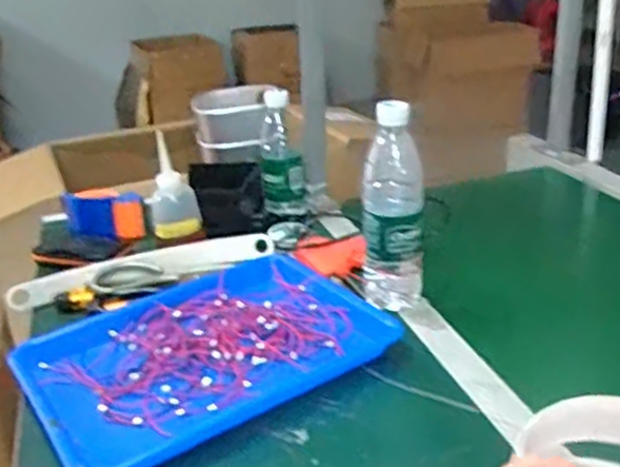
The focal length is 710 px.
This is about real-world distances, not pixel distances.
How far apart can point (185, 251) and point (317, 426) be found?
1.141 ft

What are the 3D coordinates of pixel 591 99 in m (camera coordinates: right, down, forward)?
(0.450, -0.214, 1.122)

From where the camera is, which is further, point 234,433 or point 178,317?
point 178,317

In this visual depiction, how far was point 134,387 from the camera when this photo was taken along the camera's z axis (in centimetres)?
68.2

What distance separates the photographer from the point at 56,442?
0.58 meters

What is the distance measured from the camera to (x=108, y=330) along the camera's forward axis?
769mm

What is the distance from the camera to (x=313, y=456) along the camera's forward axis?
23.11 inches

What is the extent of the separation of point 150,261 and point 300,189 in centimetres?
25.2

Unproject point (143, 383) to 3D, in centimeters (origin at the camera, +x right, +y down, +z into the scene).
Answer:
(-16.1, 14.4, 68.6)

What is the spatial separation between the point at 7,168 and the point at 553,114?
1027 millimetres

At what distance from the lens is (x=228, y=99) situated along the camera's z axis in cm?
112.0

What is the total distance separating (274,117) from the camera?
98.2 centimetres

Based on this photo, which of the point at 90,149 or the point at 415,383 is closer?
the point at 415,383

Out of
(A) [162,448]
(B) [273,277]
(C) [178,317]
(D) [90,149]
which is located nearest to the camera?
(A) [162,448]

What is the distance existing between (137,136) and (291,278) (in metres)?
0.85

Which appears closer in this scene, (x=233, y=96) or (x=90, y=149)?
(x=233, y=96)

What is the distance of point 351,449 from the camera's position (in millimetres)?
598

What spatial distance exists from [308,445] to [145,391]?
0.570 ft

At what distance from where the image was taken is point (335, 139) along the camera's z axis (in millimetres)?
1451

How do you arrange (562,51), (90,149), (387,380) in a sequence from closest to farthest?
(387,380), (562,51), (90,149)

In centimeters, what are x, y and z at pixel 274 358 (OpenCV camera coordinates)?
(-3.5, 12.4, 69.9)

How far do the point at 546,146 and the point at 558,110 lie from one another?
0.204ft

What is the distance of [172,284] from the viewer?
840 millimetres
